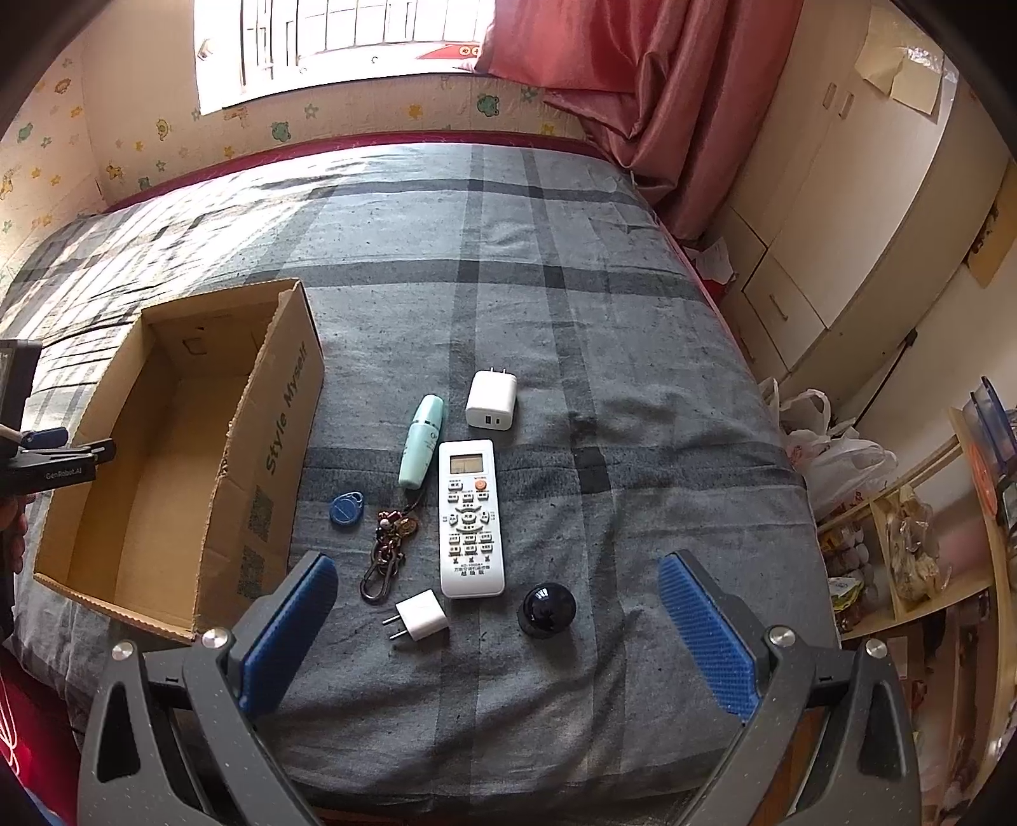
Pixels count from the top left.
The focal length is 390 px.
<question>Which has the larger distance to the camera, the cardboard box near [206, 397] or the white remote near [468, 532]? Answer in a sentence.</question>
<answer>Of the cardboard box near [206, 397] and the white remote near [468, 532], the camera is farther from the cardboard box.</answer>
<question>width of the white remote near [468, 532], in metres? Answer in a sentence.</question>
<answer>The width of the white remote near [468, 532] is 0.045m.</answer>
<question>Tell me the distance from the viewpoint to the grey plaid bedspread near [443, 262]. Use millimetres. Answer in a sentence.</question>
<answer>The depth of the grey plaid bedspread near [443, 262] is 495mm.</answer>
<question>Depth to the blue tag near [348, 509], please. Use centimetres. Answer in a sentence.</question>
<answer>The camera sees the blue tag near [348, 509] at a depth of 30.4cm.</answer>
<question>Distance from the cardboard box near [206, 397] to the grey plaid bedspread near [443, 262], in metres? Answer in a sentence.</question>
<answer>From the grey plaid bedspread near [443, 262] to the cardboard box near [206, 397] it is 0.351m.</answer>
